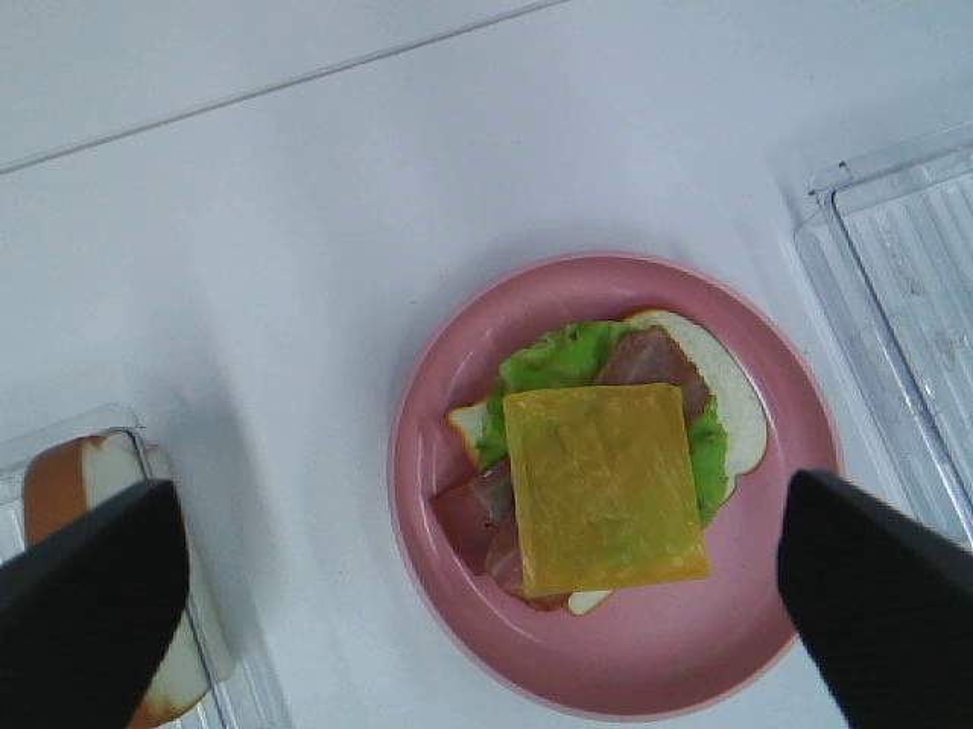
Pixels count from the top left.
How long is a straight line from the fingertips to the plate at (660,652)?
Right now, the plate is 27.3 centimetres from the gripper tips.
